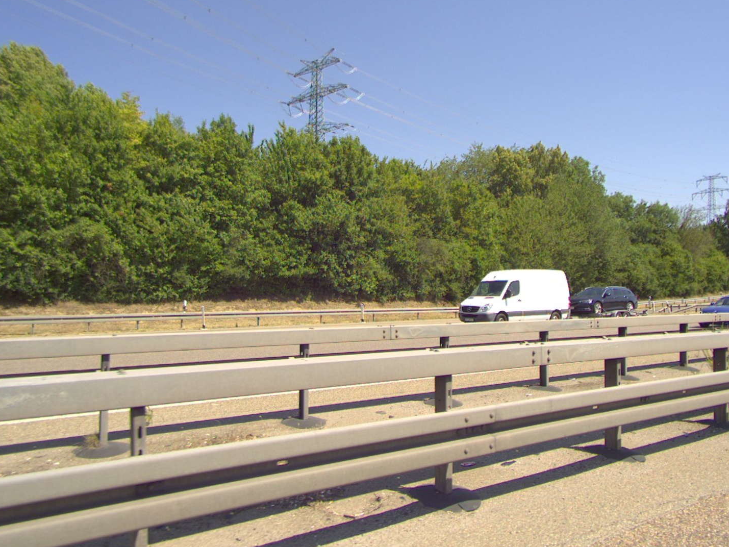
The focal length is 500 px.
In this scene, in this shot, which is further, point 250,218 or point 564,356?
point 250,218

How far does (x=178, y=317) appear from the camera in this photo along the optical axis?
86.0ft

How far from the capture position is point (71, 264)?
2414cm

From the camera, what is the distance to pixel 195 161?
30.6 m

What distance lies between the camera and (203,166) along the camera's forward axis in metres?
33.1

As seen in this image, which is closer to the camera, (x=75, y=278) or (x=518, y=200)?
(x=75, y=278)

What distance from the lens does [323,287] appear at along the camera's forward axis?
115 feet

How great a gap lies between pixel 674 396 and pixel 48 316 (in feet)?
71.7

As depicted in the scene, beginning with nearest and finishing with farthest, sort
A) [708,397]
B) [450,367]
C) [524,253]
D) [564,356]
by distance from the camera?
[450,367] < [564,356] < [708,397] < [524,253]

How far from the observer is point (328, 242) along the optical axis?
126 feet

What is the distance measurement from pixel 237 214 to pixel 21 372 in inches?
868

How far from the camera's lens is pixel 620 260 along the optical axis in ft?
214

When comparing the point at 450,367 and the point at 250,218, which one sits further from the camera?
the point at 250,218

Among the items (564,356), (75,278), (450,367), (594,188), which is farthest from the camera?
(594,188)

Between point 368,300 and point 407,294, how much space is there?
4571 millimetres

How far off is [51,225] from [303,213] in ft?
45.8

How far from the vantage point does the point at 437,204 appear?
146ft

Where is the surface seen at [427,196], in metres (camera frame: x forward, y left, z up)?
(44.78, -5.54, 6.53)

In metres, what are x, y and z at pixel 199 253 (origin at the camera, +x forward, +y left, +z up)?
(28.54, 9.52, 1.08)

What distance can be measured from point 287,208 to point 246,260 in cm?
490

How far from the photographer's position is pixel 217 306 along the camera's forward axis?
28.6 metres

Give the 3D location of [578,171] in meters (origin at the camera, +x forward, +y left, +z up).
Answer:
(64.43, -26.81, 12.29)

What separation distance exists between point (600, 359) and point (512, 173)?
2351 inches
